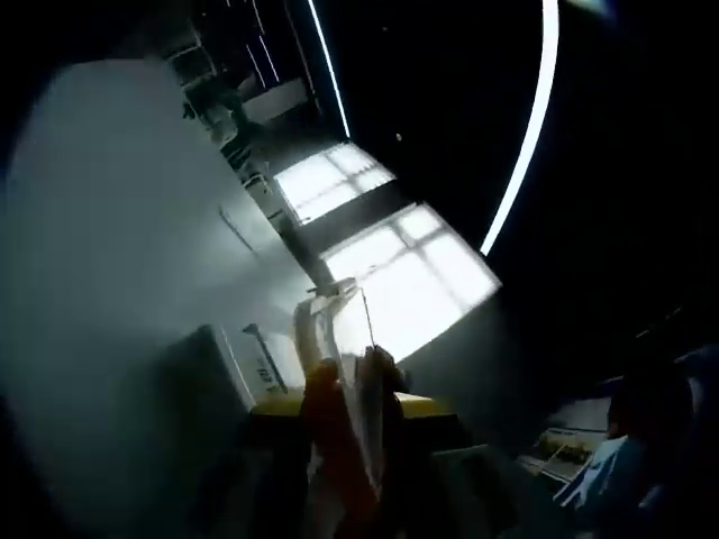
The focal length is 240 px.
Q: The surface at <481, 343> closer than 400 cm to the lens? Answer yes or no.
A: yes
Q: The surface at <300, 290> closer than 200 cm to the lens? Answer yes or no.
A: yes
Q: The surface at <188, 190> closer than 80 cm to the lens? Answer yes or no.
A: yes
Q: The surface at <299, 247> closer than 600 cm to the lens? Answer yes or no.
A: yes
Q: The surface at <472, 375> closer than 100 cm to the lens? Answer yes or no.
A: no
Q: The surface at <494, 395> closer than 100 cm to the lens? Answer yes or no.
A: no
